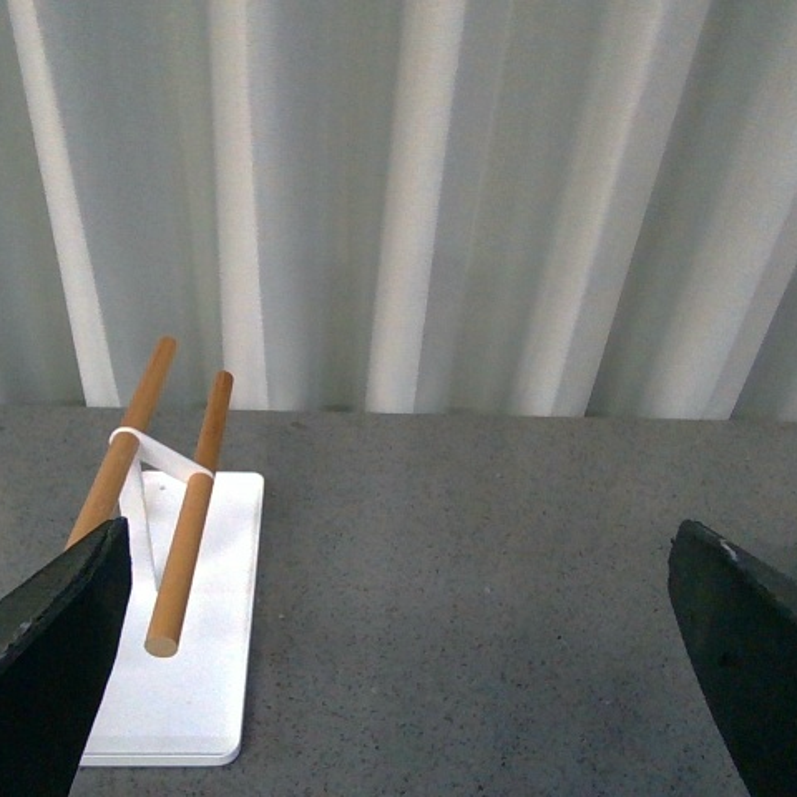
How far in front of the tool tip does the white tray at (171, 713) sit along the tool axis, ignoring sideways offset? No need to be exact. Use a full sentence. Along the gripper's pointing direction, the white tray lies ahead of the fingertips by 0.17 m.
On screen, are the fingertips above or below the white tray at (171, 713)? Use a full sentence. In the photo, the fingertips are above the white tray at (171, 713).
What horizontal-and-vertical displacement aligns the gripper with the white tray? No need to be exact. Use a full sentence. To line the gripper up with the white tray, it should move 0.10 m left and 0.28 m down.
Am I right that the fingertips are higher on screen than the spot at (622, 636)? Yes.
